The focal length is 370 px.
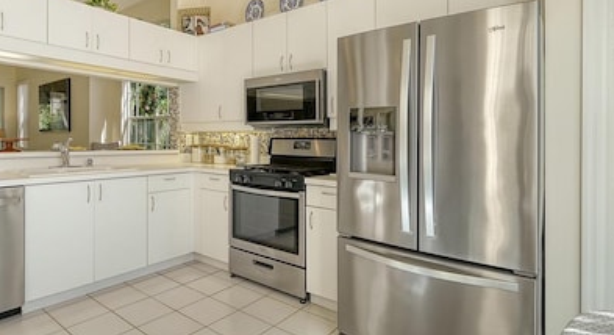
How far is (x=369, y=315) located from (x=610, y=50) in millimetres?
1745

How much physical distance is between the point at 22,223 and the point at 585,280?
317 centimetres

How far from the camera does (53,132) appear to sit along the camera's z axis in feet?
15.7

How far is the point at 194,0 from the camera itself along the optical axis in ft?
13.8

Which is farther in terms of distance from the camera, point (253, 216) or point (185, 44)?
point (185, 44)

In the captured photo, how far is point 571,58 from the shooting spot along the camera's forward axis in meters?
1.88

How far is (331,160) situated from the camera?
3.21 m

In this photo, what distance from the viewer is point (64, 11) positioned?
8.68ft

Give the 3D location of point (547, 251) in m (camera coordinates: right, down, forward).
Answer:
(1.08, 0.37, 1.97)

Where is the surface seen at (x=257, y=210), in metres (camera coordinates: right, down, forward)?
(-0.45, 0.35, 3.09)

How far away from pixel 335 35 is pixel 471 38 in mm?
1281

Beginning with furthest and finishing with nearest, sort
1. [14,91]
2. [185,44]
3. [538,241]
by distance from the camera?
1. [14,91]
2. [185,44]
3. [538,241]

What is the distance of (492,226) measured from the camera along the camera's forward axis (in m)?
1.93

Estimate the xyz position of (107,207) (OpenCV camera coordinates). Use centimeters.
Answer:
(-163, 32, 281)

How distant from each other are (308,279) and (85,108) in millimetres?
3461

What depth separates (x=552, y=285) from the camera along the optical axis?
6.44 feet

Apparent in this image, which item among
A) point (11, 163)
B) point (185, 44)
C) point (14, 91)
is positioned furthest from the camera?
point (14, 91)

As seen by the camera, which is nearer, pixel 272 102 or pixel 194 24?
pixel 272 102

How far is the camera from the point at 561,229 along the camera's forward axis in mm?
1945

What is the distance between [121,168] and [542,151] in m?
3.13

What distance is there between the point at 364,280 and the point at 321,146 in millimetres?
1281

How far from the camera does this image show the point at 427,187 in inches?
80.2
